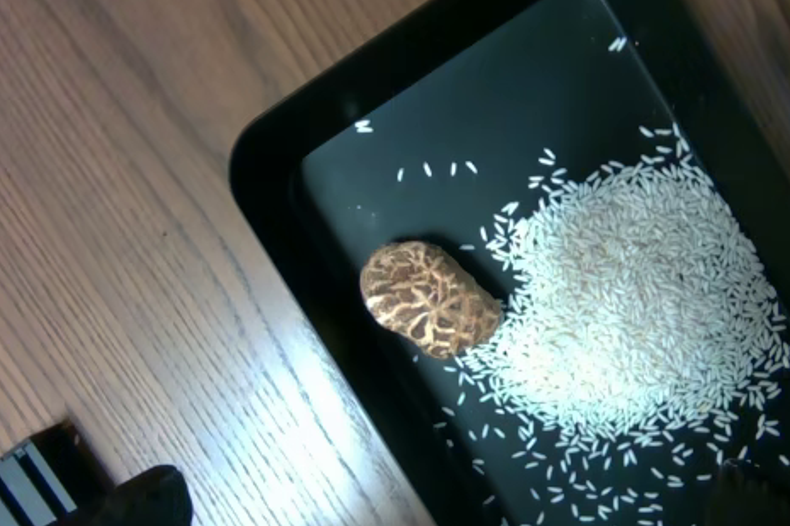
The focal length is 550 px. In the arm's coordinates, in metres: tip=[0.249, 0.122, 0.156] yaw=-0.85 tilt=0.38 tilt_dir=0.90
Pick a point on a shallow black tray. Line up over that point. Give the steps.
Shallow black tray: at (327, 204)
Going straight down, the gripper lands at: (470, 346)
Error right in the image ≈ -0.070 m
Error up in the image ≈ 0.063 m
Image right, in the arm's axes = (cos(yaw), sin(yaw)) = (cos(-0.85), sin(-0.85)) = (0.660, -0.751)
Image up, in the arm's axes = (-sin(yaw), cos(yaw)) = (0.751, 0.660)
Move = error right · image right + error up · image up = -0.070 · (0.660, -0.751) + 0.063 · (0.751, 0.660) = (0.001, 0.094) m
Target = tip + move = (0.249, 0.122) + (0.001, 0.094) = (0.250, 0.216) m
Length of the move = √(0.001² + 0.094²) = 0.094 m
Lined up to begin with (within 0.02 m)? 0.094 ≥ 0.02, so no
